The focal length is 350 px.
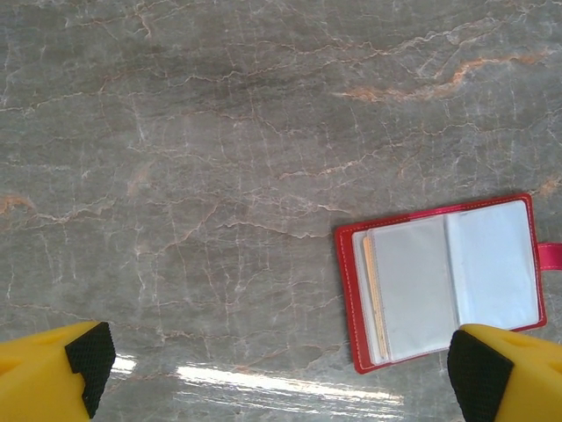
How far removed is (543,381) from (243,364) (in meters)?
0.200

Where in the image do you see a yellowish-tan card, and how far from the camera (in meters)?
[375,291], 0.240 meters

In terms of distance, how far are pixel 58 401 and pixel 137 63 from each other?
0.204 m

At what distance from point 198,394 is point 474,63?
309 millimetres

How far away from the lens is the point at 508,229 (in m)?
0.253

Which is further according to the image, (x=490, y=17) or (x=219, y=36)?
(x=490, y=17)

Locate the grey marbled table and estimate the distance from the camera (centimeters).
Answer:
[219, 176], 23.0 centimeters

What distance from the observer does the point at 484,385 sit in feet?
0.260

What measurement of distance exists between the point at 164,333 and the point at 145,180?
10.1 centimetres

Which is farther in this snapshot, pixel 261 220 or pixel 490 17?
pixel 490 17

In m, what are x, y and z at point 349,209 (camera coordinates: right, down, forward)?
(0.051, -0.002, 0.244)

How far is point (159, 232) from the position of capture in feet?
0.737

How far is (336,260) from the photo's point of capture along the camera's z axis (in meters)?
0.243

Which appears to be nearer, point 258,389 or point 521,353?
point 521,353

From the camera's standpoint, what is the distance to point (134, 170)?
22.1 cm

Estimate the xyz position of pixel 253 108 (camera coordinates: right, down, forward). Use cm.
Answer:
(-1.6, -6.9, 23.2)

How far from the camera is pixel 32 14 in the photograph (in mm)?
210

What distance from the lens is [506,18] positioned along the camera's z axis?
10.21 inches

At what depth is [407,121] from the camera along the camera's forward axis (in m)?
0.249

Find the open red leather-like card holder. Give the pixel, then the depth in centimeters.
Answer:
[443, 281], 24.7 centimeters
